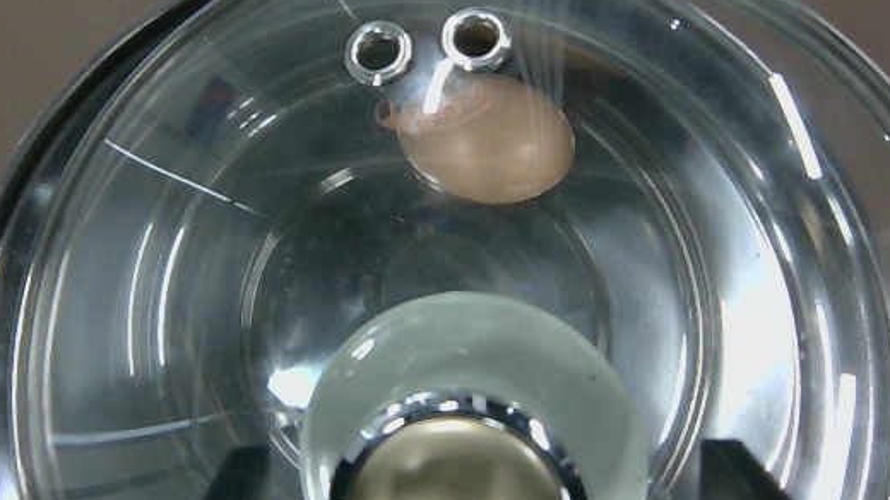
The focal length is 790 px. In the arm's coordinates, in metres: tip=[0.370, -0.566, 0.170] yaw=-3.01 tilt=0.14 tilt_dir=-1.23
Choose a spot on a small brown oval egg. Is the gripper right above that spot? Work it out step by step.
Small brown oval egg: at (492, 142)
Spot straight below the gripper: (481, 473)
Gap right in the picture ≈ 0.009 m
Gap up in the picture ≈ 0.075 m
Picture right, in the arm's axes = (cos(yaw), sin(yaw)) = (cos(-3.01), sin(-3.01)) = (-0.991, -0.131)
Picture up, in the arm's axes = (-sin(yaw), cos(yaw)) = (0.131, -0.991)
Move = gap right × picture right + gap up × picture up = 0.009 × (-0.991, -0.131) + 0.075 × (0.131, -0.991) = (0.001, -0.076) m
Target = tip + move = (0.370, -0.566) + (0.001, -0.076) = (0.371, -0.642) m
Length of the move = √(0.001² + (-0.076)²) = 0.076 m
Lined up (within 0.02 m)? 0.076 ≥ 0.02, so no
